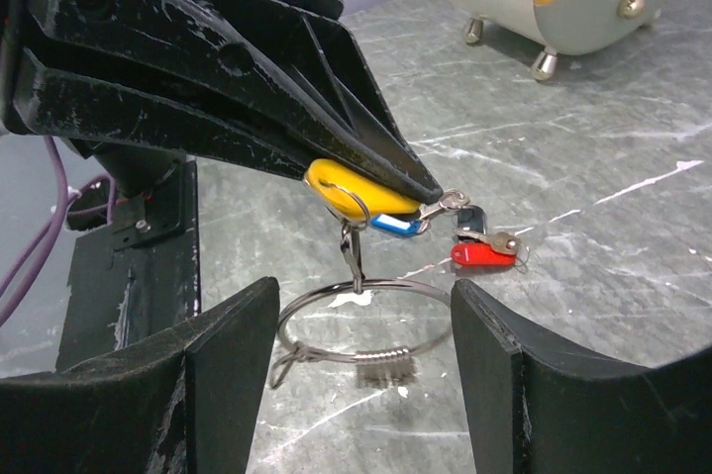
Prompt: Suppose the image is rotated 180 degrees. Which of the red-tagged key at pixel (468, 253) or the yellow tag at pixel (329, 176) would end up nearer the top edge?
Response: the red-tagged key

Prompt: Suppose a depth-based mist overlay is applied to the picture. Which of the yellow tag at pixel (329, 176) or the red-tagged key at pixel (468, 253) would be hidden less by the mist?
Response: the yellow tag

Prompt: Splitting the image with a vertical line between the yellow tag at pixel (329, 176) and the red-tagged key at pixel (468, 253), is the yellow tag at pixel (329, 176) in the left or right part?
Response: left

Prompt: Should a rope on the red-tagged key at pixel (468, 253) be pulled rightwards to centre it in the frame?
Response: no

